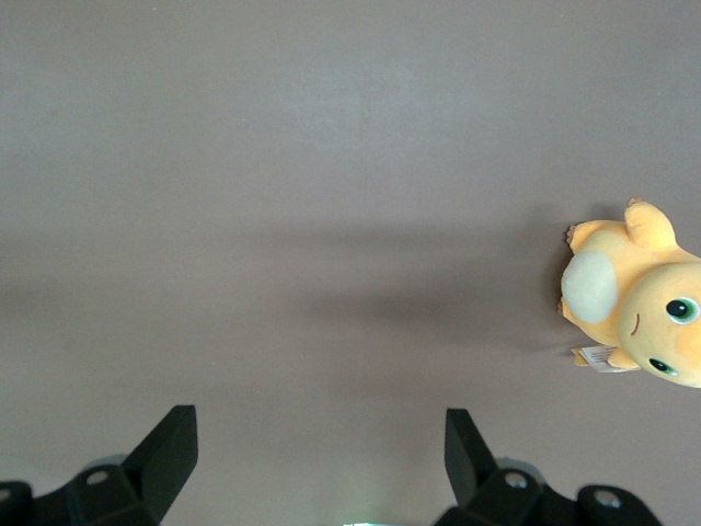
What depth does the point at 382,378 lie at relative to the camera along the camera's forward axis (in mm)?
624

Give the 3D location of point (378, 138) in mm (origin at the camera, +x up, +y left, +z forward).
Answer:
(148, -26, 531)

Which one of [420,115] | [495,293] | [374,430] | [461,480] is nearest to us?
[461,480]

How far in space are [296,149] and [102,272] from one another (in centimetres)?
31.1

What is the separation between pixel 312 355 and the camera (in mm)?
615

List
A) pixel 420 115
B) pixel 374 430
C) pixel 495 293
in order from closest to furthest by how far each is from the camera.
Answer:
pixel 420 115, pixel 495 293, pixel 374 430

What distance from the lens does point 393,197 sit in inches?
21.69

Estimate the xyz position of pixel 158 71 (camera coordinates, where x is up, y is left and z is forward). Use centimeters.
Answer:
(22.3, 23.5, 51.8)

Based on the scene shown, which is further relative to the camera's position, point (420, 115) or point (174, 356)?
point (174, 356)

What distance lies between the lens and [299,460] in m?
0.662

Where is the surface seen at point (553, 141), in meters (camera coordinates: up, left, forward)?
(0.142, -0.236, 0.526)

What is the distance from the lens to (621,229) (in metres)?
0.485

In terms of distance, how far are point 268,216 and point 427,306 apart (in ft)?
0.799

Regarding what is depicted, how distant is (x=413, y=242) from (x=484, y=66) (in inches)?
8.82

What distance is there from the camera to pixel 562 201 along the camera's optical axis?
0.543 metres

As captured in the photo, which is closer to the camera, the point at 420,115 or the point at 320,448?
the point at 420,115

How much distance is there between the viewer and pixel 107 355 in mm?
624

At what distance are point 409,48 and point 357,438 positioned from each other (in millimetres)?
535

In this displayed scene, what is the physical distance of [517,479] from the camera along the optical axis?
0.100m

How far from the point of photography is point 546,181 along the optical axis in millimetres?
538

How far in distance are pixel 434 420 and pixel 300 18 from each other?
58.3 cm

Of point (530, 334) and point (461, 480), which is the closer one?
point (461, 480)

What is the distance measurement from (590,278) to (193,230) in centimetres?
48.4
